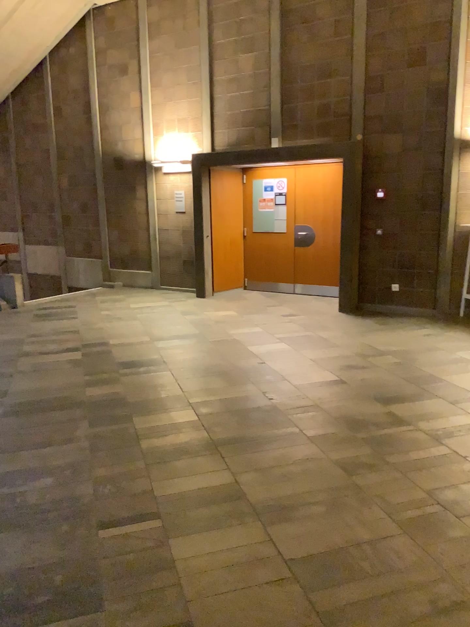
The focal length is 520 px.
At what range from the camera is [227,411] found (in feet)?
12.5

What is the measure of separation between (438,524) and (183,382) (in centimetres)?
244

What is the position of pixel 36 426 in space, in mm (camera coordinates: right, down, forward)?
(-1378, 835, 3629)

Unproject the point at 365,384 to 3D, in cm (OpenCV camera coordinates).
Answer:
(109, 65, 434)

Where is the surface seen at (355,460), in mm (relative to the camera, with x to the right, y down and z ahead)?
(714, 908, 3068)

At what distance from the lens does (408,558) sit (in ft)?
7.31

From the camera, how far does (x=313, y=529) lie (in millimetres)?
2432

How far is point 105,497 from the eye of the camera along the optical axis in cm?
273

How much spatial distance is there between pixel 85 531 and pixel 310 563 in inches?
41.4

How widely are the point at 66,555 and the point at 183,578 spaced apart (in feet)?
1.79

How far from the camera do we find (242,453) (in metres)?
3.19

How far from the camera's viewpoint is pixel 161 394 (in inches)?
163

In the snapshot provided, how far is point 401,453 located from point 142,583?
69.0 inches

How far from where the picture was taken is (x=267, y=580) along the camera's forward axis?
2.12m

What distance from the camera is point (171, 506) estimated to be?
8.63 feet

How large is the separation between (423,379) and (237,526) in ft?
8.42

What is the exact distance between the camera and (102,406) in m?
3.92
